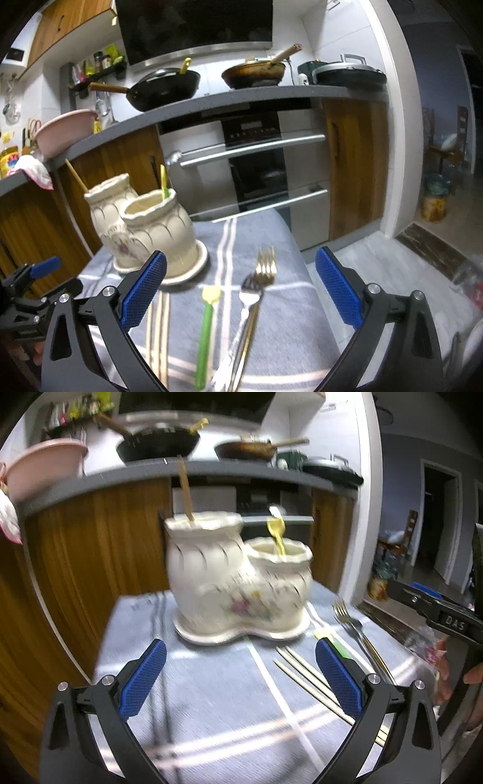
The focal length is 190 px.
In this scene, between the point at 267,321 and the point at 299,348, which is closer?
the point at 299,348

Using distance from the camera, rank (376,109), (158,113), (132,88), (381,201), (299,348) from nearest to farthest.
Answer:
(299,348)
(158,113)
(132,88)
(376,109)
(381,201)

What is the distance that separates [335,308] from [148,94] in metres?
1.141

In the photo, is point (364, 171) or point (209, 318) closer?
point (209, 318)

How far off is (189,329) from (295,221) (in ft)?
2.081

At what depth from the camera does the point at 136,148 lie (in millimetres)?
506

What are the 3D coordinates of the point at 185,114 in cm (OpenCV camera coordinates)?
(-16.6, -25.0, 49.2)

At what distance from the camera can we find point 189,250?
22.7cm

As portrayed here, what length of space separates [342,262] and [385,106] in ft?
2.697

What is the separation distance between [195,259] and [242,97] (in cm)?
47.2

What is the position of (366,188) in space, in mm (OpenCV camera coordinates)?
(612, -55, 766)

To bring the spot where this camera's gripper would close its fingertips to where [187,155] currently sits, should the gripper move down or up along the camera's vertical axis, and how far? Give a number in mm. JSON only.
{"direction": "up", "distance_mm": 175}

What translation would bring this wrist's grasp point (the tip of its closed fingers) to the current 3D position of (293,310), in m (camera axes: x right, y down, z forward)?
(0.054, 0.080, 0.037)

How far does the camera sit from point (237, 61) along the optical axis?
3.063ft

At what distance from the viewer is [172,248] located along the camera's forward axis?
8.03 inches

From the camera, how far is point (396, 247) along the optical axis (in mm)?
740

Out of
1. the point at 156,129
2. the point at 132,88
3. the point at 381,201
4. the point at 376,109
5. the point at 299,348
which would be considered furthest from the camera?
the point at 381,201

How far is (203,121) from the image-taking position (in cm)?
54.8

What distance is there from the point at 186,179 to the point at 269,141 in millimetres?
297

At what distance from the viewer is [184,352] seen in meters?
0.135

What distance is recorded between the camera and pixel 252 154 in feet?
1.955

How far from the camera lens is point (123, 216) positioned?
0.612 ft

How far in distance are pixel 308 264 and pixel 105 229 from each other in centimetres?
88.3

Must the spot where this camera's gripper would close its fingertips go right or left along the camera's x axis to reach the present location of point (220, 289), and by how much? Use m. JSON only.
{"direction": "left", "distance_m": 0.028}

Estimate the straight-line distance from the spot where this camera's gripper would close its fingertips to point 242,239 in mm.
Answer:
179

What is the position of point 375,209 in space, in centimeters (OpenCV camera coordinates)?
(74.4, 5.4, 83.9)
